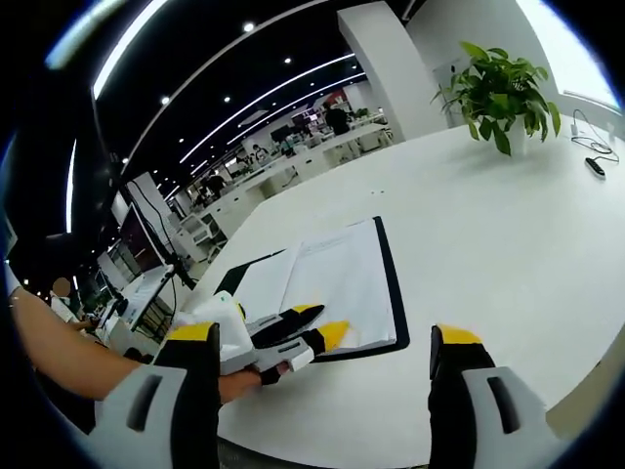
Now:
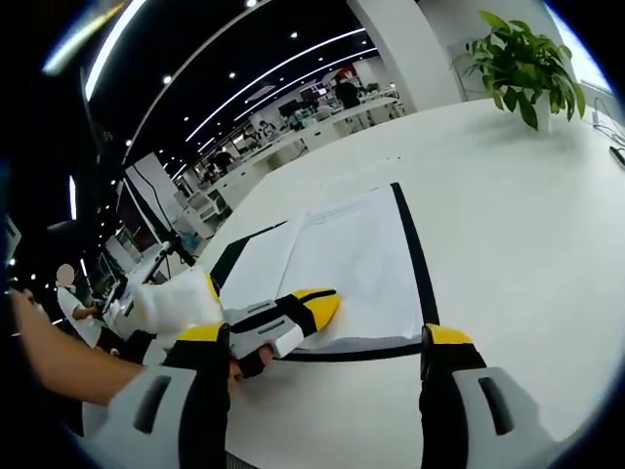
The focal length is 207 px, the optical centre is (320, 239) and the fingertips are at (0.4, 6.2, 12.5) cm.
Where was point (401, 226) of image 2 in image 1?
[381, 255]
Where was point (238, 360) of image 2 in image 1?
[260, 372]
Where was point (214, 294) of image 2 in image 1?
[243, 319]
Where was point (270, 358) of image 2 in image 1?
[285, 370]
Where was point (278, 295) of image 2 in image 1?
[280, 313]
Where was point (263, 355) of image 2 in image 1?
[280, 368]
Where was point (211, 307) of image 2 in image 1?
[244, 331]
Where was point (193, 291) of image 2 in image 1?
[229, 318]
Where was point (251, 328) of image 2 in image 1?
[270, 346]
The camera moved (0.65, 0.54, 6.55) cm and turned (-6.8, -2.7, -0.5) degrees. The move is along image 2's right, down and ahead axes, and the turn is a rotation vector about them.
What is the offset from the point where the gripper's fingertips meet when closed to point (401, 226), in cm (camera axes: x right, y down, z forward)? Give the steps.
Same point in image 1: (381, 255)
Lens distortion: small
Corrected for the turn = (381, 255) rotated by (6.8, 2.7, 0.5) degrees = (392, 231)
Parallax in x = 392 − 401 = -9 px, too small to triangulate
Estimated depth ≈ 26.5 cm
Right of the camera ≈ 11.0 cm
Down from the camera ≈ -1.9 cm
Offset = (right, down, depth) − fingertips = (11.0, -1.9, 26.5) − (0.4, 6.2, 12.5) = (10.6, -8.1, 14.0) cm
Between the fingers? no
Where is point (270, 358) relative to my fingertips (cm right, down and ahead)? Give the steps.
Same point in image 1: (285, 370)
Lens distortion: too large to triangulate
Estimated depth ≈ 15.2 cm
Right of the camera ≈ -4.4 cm
Down from the camera ≈ 10.1 cm
Offset = (right, down, depth) − fingertips = (-4.4, 10.1, 15.2) − (0.4, 6.2, 12.5) = (-4.8, 3.9, 2.7) cm
Between the fingers? no
